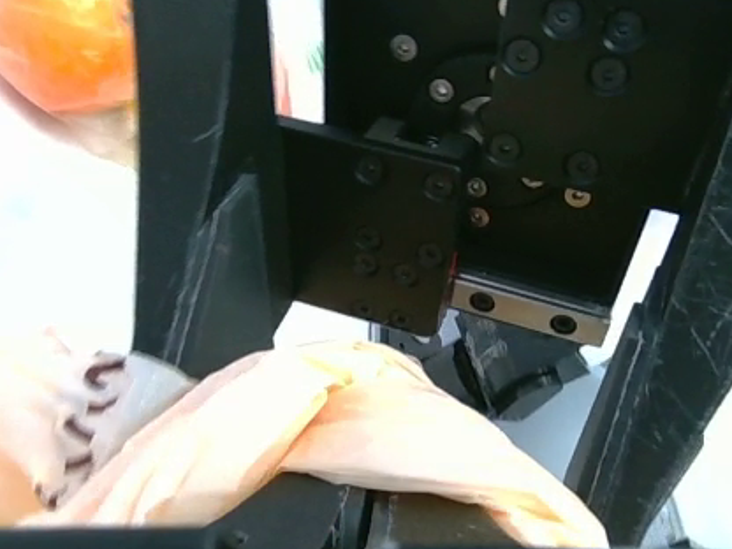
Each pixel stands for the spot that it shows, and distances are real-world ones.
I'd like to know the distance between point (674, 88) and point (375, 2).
0.058 m.
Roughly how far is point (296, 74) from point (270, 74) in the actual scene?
0.357 m.
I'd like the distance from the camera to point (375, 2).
0.137 m.
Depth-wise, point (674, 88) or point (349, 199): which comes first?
Point (674, 88).
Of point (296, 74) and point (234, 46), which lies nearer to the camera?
Point (234, 46).
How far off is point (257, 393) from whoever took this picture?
0.105 m.
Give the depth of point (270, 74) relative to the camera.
0.127 m.
